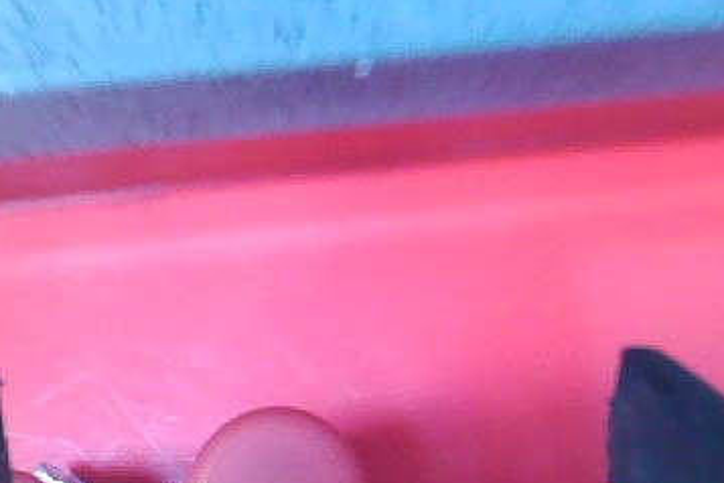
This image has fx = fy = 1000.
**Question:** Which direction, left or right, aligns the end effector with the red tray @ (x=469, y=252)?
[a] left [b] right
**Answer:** [b] right

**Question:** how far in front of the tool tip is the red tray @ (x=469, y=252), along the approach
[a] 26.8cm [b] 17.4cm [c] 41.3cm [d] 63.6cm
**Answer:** [b] 17.4cm

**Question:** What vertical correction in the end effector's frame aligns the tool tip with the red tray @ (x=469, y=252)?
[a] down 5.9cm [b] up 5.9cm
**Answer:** [a] down 5.9cm

